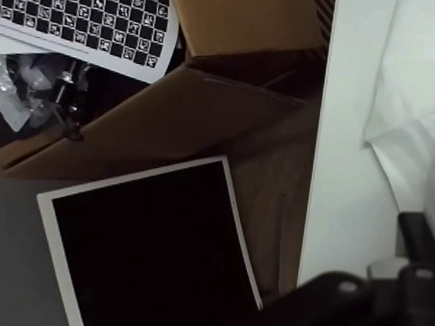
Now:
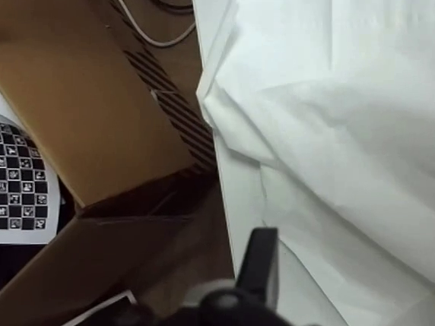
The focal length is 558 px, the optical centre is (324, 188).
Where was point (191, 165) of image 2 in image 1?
[318, 46]
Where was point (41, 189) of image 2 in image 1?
[161, 26]
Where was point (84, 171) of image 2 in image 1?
[206, 20]
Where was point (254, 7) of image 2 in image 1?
out of view
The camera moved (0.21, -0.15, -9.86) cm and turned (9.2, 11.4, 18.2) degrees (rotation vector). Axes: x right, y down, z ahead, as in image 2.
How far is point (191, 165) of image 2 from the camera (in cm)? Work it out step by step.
Match in image 1: (318, 46)
Lens distortion: small
Without the rotation = (318, 46) rotated by (-9.2, -11.4, -18.2) degrees = (178, 161)
Disparity in x = 178 - 191 = -13 px
Pixels from centre = 178 - 324 = -146 px
Depth = (focal length * move right - pixels from centre * move ahead) / disparity = (558 * 0.21 - (-146) * (-9.86)) / (-13) = (117.18 - 1439.56) / (-13) = -1322.38 / (-13) = 101.7 cm
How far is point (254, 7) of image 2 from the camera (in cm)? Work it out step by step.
Match in image 1: out of view, so can't triangulate
Depth ~ 39.5 cm
